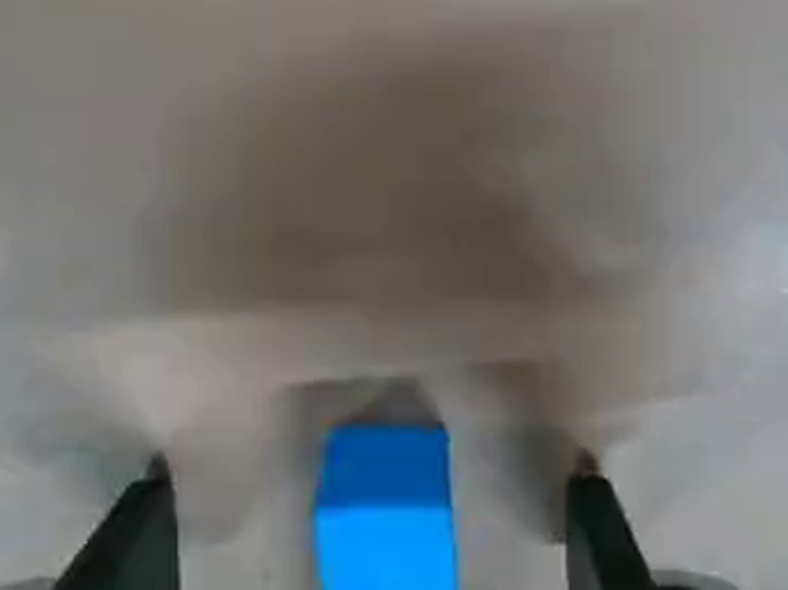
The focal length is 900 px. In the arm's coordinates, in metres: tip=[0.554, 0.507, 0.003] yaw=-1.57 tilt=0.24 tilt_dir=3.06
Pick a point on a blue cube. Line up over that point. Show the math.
Blue cube: pixel (383, 517)
Spot straight below the gripper: (378, 500)
Offset right in the picture ≈ 0.003 m
Offset up in the picture ≈ 0.019 m
Picture right, in the arm's axes = (cos(yaw), sin(yaw)) = (cos(-1.57), sin(-1.57)) = (0.001, -1.000)
Picture up, in the arm's axes = (-sin(yaw), cos(yaw)) = (1.000, 0.001)
Move = offset right × picture right + offset up × picture up = 0.003 × (0.001, -1.000) + 0.019 × (1.000, 0.001) = (0.019, -0.003) m
Goal = tip + move = (0.554, 0.507) + (0.019, -0.003) = (0.573, 0.504) m
Length of the move = √(0.019² + (-0.003)²) = 0.019 m
Lined up already (within 0.02 m)? 0.019 < 0.02, so yes
